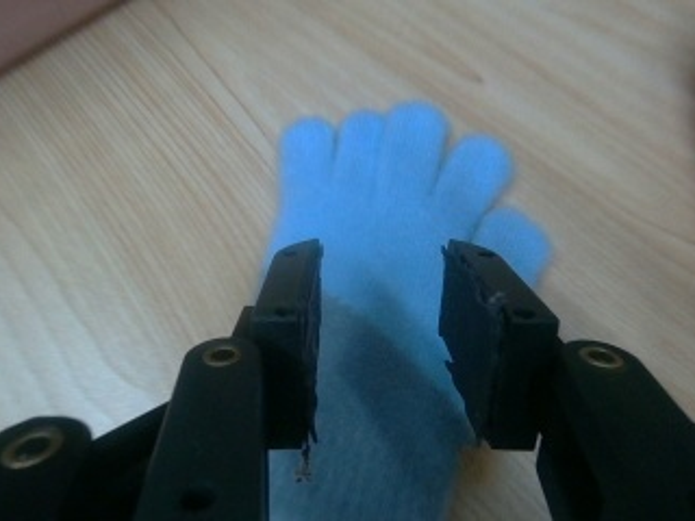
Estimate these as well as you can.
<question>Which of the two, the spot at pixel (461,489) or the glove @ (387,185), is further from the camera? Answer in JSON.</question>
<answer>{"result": "glove @ (387,185)"}</answer>
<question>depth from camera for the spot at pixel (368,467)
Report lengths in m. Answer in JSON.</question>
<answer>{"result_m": 0.093}</answer>
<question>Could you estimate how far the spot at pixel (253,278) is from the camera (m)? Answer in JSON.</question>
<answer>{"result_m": 0.145}</answer>
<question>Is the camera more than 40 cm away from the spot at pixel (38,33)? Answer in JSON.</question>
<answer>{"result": false}</answer>
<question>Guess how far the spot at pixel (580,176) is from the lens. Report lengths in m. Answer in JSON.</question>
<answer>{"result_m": 0.154}</answer>
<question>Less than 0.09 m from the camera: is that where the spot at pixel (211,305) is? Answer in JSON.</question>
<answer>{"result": false}</answer>
